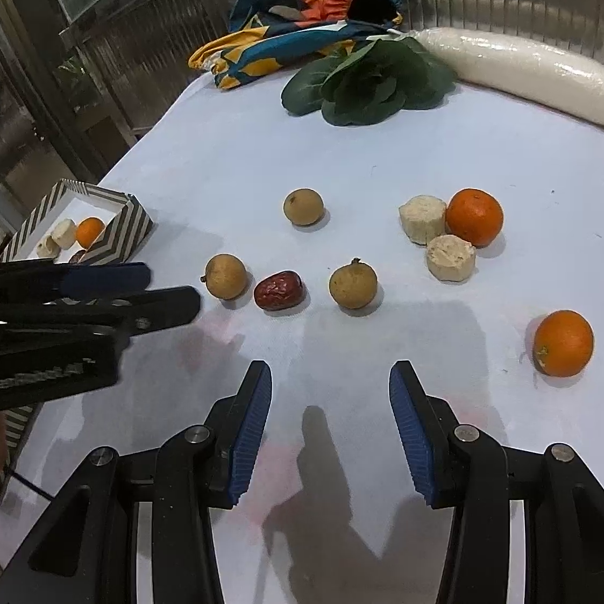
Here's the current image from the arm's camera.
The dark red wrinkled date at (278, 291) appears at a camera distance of 177 mm.
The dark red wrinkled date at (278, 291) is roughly 19 mm across.
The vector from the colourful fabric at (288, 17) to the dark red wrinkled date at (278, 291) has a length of 499 mm.
